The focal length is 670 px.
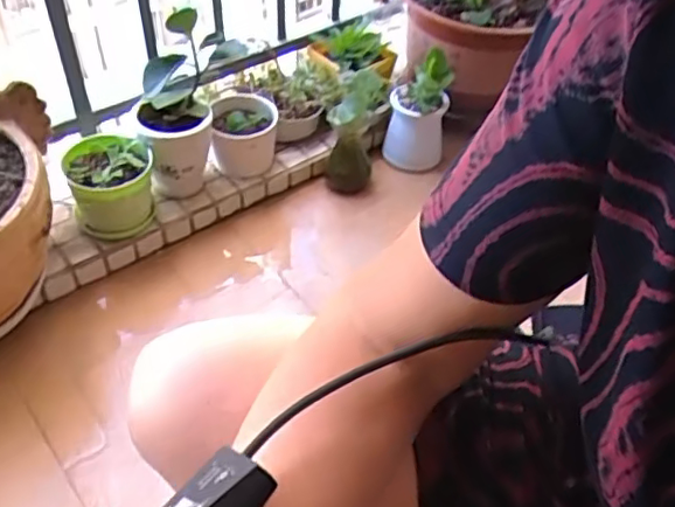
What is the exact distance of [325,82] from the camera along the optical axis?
1.225m

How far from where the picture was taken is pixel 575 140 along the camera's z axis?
0.882ft

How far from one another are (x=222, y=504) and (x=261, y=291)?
76.3cm

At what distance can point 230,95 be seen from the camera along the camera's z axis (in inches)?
47.99

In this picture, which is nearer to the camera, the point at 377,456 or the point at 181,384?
the point at 377,456

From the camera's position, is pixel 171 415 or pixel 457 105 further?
pixel 457 105

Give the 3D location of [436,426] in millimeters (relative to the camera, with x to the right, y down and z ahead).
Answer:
(59, 104, 406)

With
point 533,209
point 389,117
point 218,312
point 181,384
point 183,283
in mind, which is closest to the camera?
point 533,209

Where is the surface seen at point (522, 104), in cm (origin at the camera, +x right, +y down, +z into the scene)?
(7.8, -6.3, 28.4)

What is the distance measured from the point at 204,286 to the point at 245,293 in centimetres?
15.9

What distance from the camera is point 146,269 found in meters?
1.086

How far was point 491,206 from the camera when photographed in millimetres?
298

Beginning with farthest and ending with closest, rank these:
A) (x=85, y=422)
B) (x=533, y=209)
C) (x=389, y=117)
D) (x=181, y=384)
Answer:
(x=389, y=117)
(x=85, y=422)
(x=181, y=384)
(x=533, y=209)

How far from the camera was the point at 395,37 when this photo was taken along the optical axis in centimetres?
127.2

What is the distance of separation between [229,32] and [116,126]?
0.272 meters

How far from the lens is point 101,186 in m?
0.957

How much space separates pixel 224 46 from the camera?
3.670 feet

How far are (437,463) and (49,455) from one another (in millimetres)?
604

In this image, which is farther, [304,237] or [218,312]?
[304,237]

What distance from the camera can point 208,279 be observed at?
3.856 ft

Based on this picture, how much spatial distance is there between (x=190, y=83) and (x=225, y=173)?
159 millimetres

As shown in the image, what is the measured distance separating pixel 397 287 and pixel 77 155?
0.799m

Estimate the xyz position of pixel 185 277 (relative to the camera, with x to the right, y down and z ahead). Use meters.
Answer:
(-0.256, 0.040, 1.133)
